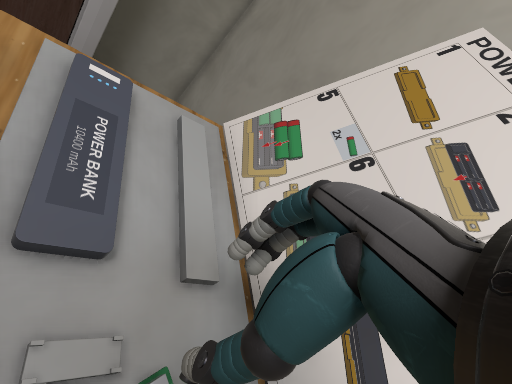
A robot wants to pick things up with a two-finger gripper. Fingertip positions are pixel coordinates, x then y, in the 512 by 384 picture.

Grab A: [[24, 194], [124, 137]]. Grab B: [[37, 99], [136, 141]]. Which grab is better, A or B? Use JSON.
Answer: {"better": "B", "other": "too_narrow"}

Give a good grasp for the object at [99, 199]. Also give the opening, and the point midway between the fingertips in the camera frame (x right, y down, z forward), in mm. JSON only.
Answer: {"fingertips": [[27, 121], [135, 159]], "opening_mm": 69, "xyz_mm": [-120, -35, 200]}

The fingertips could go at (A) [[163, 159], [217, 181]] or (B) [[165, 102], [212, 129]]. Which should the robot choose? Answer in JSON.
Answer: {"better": "A", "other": "misses"}

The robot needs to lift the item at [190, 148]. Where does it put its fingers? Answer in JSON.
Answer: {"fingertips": [[166, 180], [216, 197]]}

